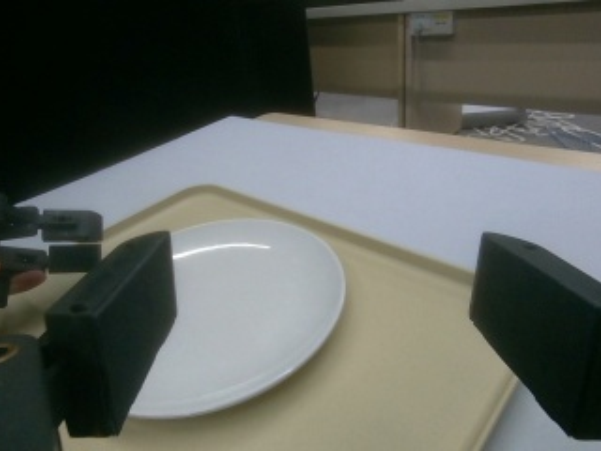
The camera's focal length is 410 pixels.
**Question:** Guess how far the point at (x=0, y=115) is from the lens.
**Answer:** Roughly 57.5 centimetres

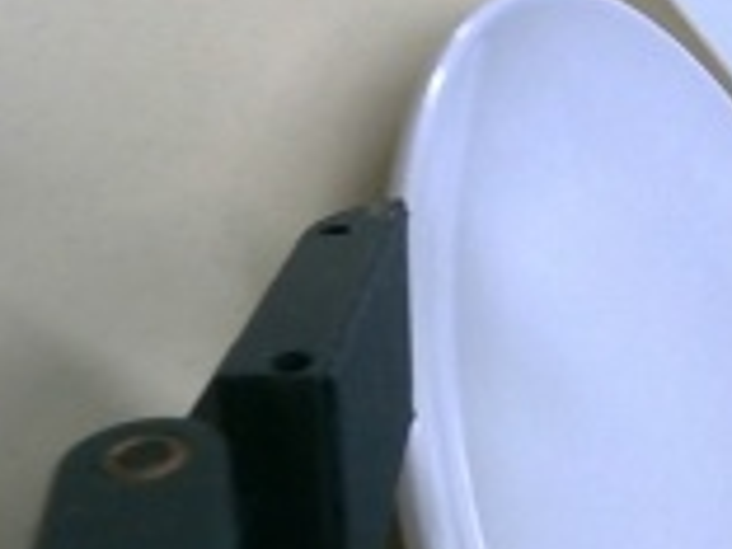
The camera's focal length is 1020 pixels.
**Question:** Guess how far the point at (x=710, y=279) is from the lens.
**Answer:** Roughly 23.3 centimetres

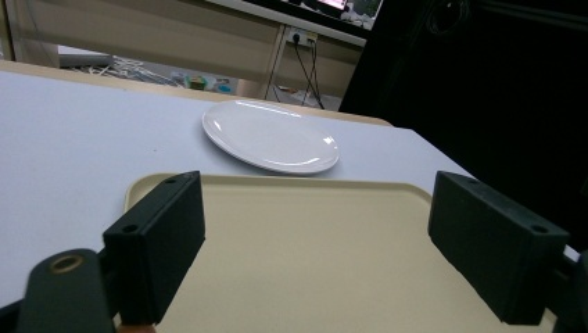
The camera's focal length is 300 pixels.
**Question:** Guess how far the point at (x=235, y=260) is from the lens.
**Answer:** Roughly 23.7 centimetres

